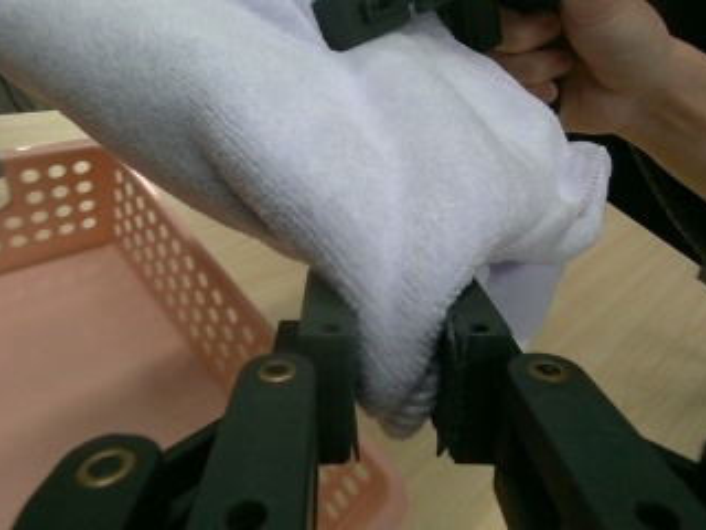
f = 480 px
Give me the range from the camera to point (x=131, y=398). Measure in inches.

Looks like 11.1 in.

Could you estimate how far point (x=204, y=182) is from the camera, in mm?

The camera is 116 mm from point (x=204, y=182).

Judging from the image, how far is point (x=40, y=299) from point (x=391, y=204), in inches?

It's about 12.1 in.

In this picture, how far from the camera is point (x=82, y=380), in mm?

It's about 281 mm away.

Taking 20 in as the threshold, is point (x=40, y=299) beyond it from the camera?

No.

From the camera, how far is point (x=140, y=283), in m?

Maybe 0.343 m.

